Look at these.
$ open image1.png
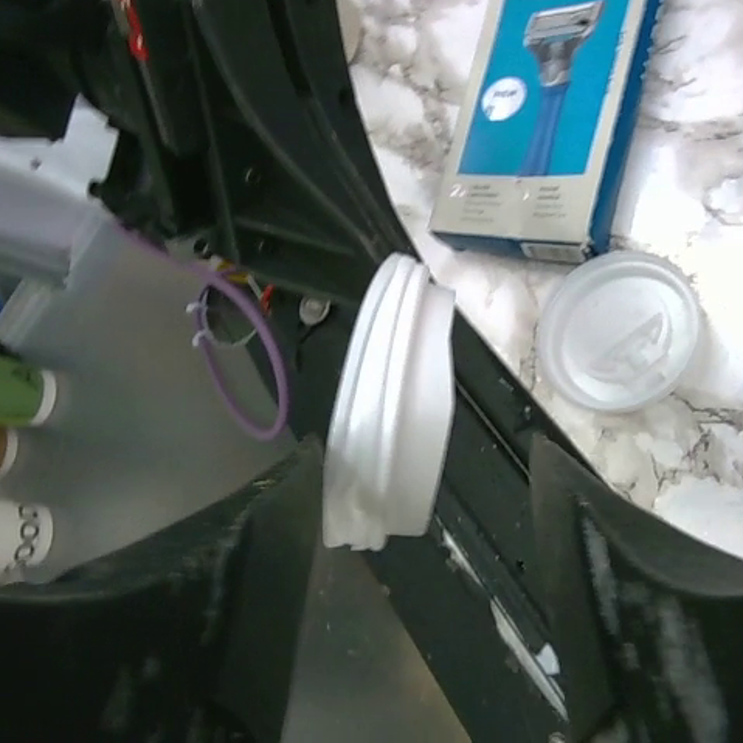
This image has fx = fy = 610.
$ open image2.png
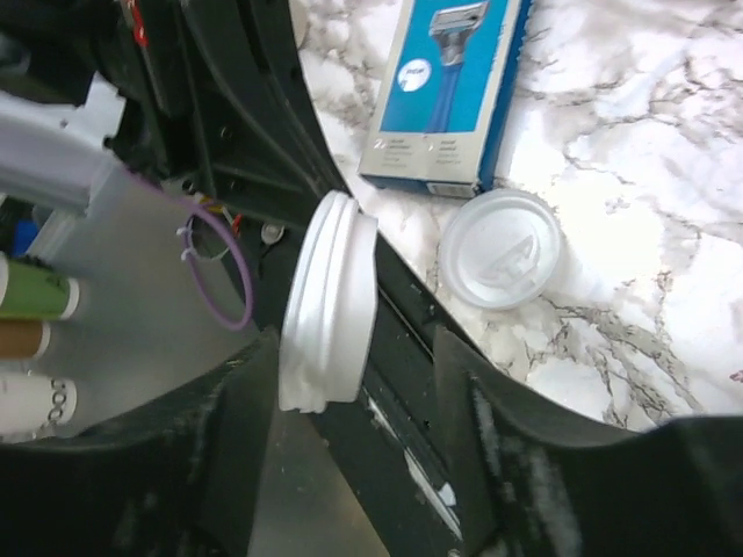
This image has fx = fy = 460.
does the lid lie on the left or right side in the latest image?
Right
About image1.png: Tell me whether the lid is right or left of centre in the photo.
Right
